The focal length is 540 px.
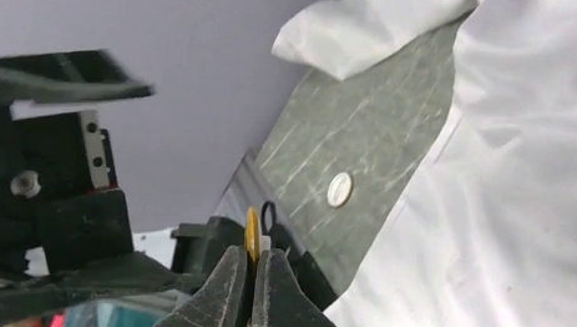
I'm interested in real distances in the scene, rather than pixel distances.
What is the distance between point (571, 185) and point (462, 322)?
0.127 metres

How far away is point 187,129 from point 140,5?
0.617 ft

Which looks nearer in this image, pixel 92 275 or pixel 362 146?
pixel 92 275

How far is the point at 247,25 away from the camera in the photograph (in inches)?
30.52

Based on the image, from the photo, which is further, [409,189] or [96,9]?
[96,9]

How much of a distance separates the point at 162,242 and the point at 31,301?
11.05 inches

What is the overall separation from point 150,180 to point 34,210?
0.547 meters

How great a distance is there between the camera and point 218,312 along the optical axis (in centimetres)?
9.3

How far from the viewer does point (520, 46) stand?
41.1 cm

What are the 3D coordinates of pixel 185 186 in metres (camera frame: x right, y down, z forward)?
(-0.165, 0.037, 0.854)

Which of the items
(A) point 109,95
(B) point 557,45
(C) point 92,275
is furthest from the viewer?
(B) point 557,45

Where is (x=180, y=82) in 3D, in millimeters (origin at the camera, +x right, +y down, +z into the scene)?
(-156, -115, 780)

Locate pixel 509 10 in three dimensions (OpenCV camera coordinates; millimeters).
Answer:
(172, -119, 431)

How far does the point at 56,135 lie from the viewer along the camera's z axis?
0.293m

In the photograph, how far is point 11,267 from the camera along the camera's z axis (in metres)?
0.289

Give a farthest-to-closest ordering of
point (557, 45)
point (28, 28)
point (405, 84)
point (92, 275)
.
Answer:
point (28, 28)
point (405, 84)
point (557, 45)
point (92, 275)

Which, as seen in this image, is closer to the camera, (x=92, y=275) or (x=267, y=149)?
(x=92, y=275)

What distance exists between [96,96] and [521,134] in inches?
12.37

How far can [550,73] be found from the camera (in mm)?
406

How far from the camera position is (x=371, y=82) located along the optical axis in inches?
25.54

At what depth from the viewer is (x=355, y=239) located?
1.873ft

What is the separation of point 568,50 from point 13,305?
397mm

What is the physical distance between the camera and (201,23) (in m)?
0.754
